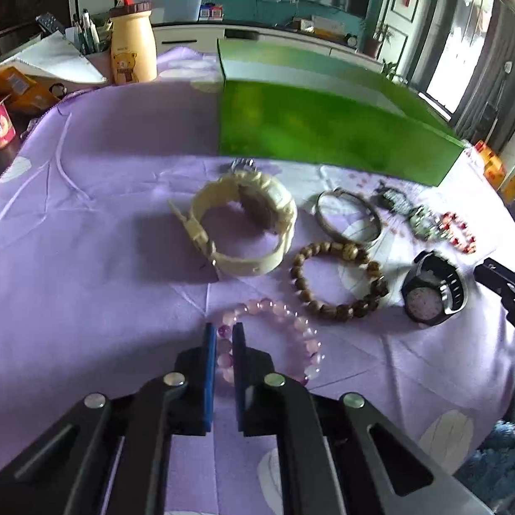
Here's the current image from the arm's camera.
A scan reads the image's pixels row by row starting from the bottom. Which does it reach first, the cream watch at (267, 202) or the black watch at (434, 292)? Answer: the black watch
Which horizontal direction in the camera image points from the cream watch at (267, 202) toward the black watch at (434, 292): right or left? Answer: right
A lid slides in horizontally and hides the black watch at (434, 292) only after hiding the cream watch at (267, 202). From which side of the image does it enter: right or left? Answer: left
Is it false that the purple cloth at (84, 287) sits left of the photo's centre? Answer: no
